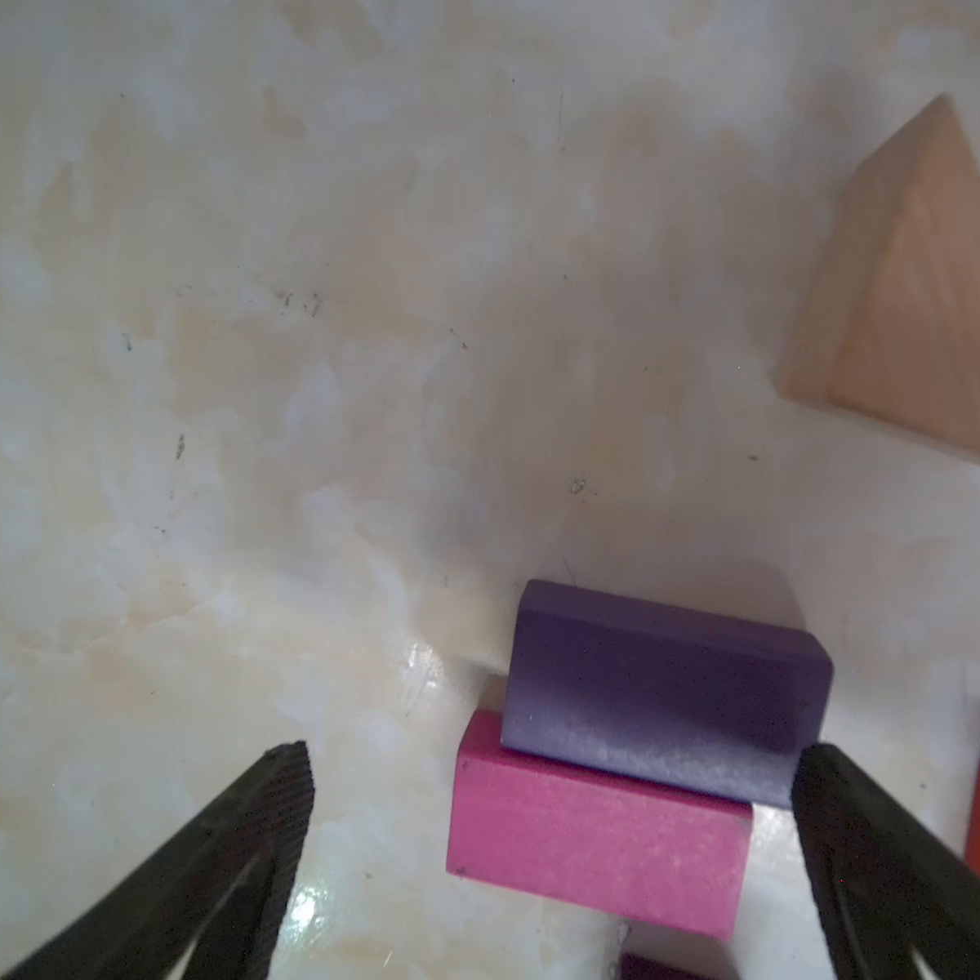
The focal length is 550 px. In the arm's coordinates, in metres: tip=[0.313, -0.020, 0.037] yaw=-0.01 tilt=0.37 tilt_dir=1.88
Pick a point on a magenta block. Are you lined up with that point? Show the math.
Magenta block: pixel (594, 841)
Going straight down, the gripper lands at: (551, 728)
Offset right in the image: about 0.008 m
Offset up in the image: about -0.023 m
Image right, in the arm's axes = (cos(yaw), sin(yaw)) = (cos(-0.01), sin(-0.01)) = (1.000, -0.010)
Image up, in the arm's axes = (-sin(yaw), cos(yaw)) = (0.010, 1.000)
Move = offset right * image right + offset up * image up = 0.008 * (1.000, -0.010) + (-0.023) * (0.010, 1.000) = (0.008, -0.023) m
Target = tip + move = (0.313, -0.020) + (0.008, -0.023) = (0.321, -0.043) m
Length of the move = sqrt(0.008^2 + (-0.023)^2) = 0.024 m
Lined up (within 0.02 m)? 0.024 >= 0.02, so no
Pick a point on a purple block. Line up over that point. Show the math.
Purple block: pixel (663, 704)
Going straight down, the gripper lands at: (551, 728)
Offset right in the image: about 0.022 m
Offset up in the image: about 0.006 m
Image right, in the arm's axes = (cos(yaw), sin(yaw)) = (cos(-0.01), sin(-0.01)) = (1.000, -0.010)
Image up, in the arm's axes = (-sin(yaw), cos(yaw)) = (0.010, 1.000)
Move = offset right * image right + offset up * image up = 0.022 * (1.000, -0.010) + 0.006 * (0.010, 1.000) = (0.022, 0.006) m
Target = tip + move = (0.313, -0.020) + (0.022, 0.006) = (0.335, -0.014) m
Length of the move = sqrt(0.022^2 + 0.006^2) = 0.023 m
Lined up already (within 0.02 m)? 0.023 >= 0.02, so no
